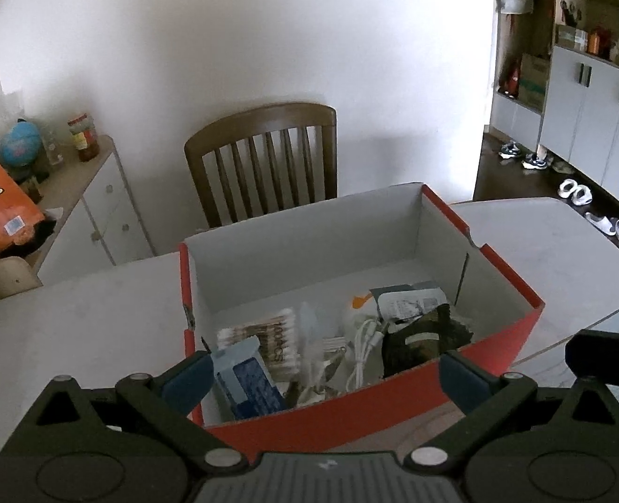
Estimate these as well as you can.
The point at (370, 184) has a depth from the camera of 1.258 m.
The depth of the point at (385, 412) is 0.252 m.
The depth at the point at (162, 198) is 1.119 m.
